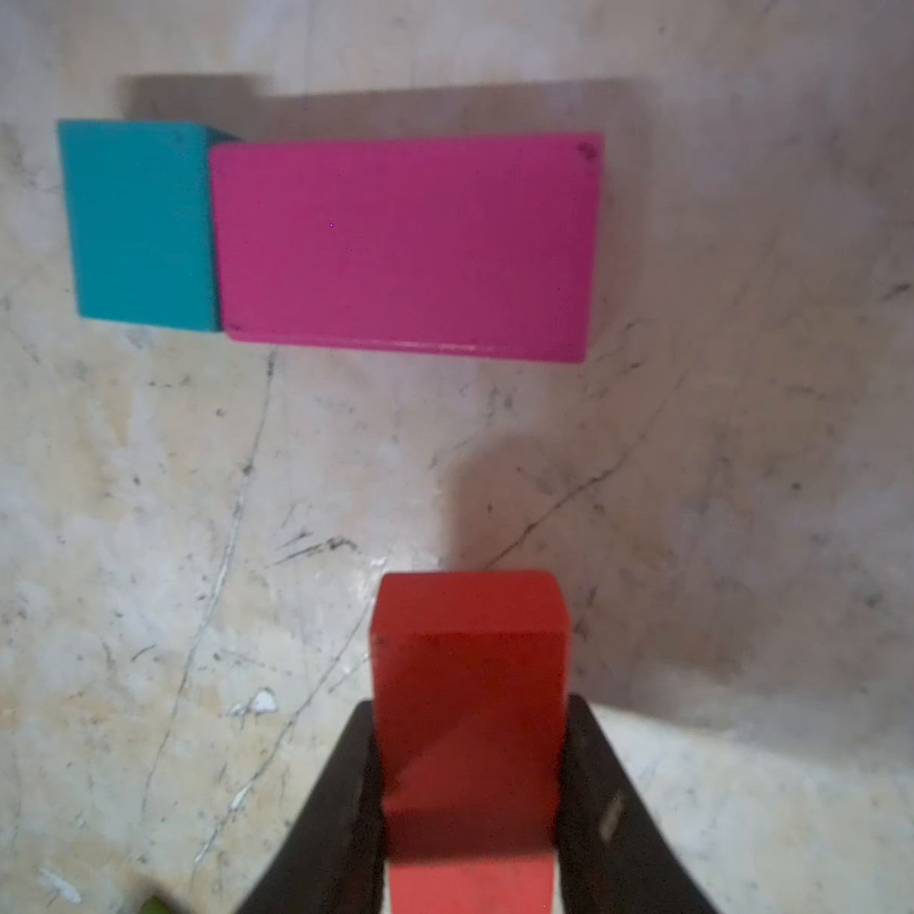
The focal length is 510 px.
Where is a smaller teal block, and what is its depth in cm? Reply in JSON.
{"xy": [138, 185], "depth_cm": 8.8}
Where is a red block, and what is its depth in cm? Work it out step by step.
Location: (468, 636)
Edges: (377, 744), (562, 741)
Size in the image = √((562 - 377)² + (744 - 741)²) = 185 px
Real size ≈ 3.0 cm
Depth = focal length · real size / size in the image = 510 · 3.0 / 185 = 8.3 cm
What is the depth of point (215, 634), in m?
0.126
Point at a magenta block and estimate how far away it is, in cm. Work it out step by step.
Location: (412, 245)
Edges: (217, 257), (593, 247)
Size in the image = √((593 - 217)² + (257 - 247)²) = 376 px
Real size ≈ 6.2 cm
Depth = focal length · real size / size in the image = 510 · 6.2 / 376 = 8.4 cm
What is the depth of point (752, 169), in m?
0.079
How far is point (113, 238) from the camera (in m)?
0.092
